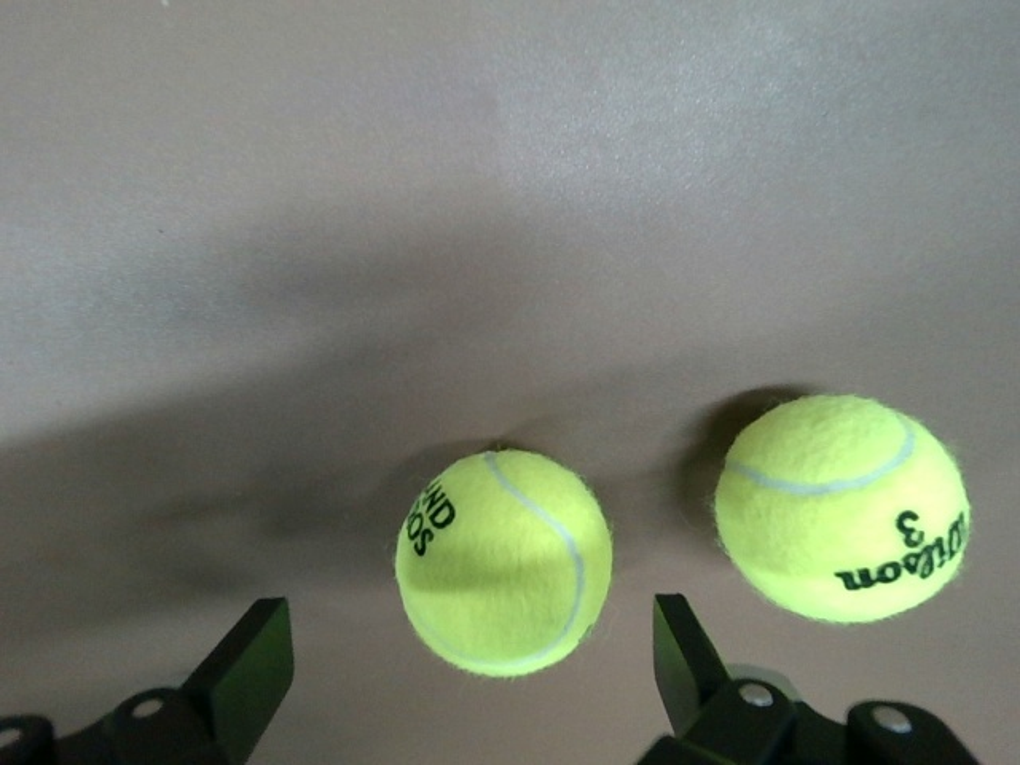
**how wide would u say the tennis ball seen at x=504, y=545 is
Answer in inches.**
2.4 inches

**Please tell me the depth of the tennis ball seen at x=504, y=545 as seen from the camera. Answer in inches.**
6.5 inches

